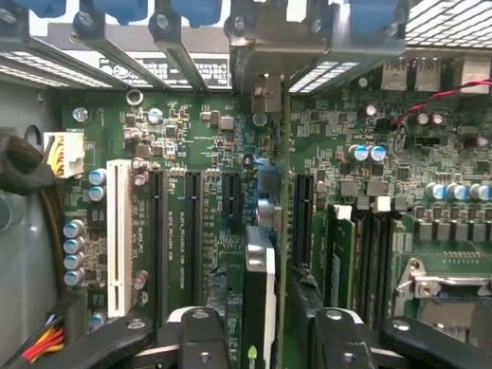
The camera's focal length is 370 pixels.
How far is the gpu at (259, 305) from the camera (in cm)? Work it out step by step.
Real span ≈ 1.3 cm
Opposite edges: (243, 305), (276, 307)
Span in the image = √((276 − 243)² + (307 − 305)²) = 33 px
Depth = focal length × real span / span in the image = 370 × 1.3 / 33 = 14.6 cm
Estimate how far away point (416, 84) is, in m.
0.194
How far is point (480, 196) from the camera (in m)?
0.206
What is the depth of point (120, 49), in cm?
11.5
